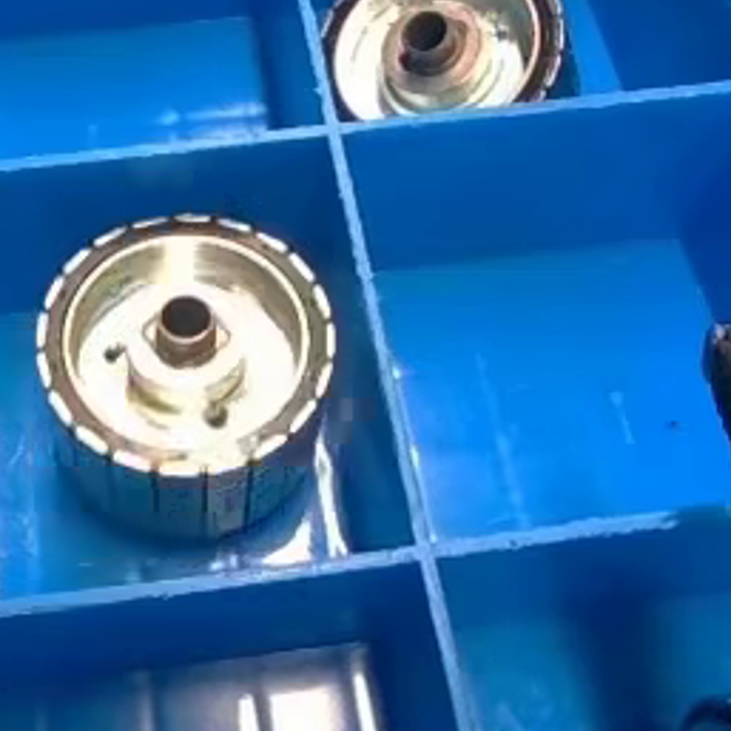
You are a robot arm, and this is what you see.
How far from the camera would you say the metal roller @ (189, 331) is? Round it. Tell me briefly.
In camera coordinates, the metal roller @ (189, 331) has a depth of 0.14 metres.
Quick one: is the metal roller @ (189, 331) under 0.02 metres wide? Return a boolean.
False
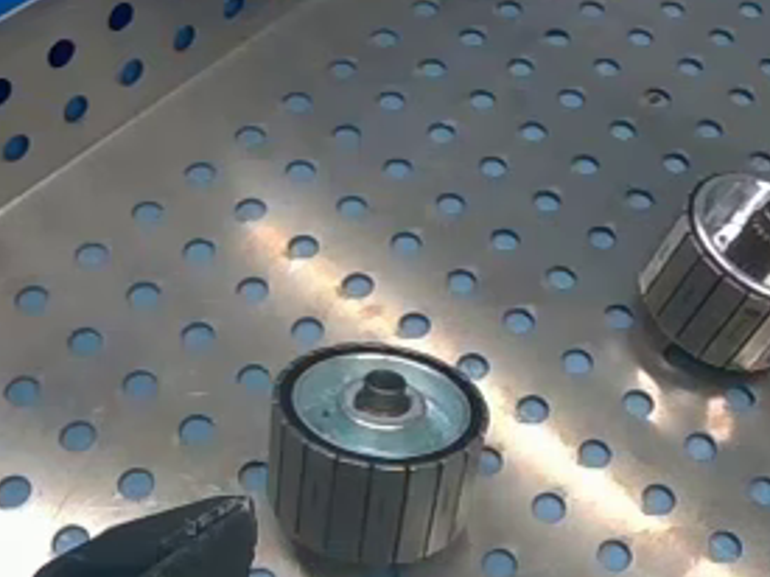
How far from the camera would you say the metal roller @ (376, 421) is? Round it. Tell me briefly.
In camera coordinates, the metal roller @ (376, 421) has a depth of 0.19 metres.
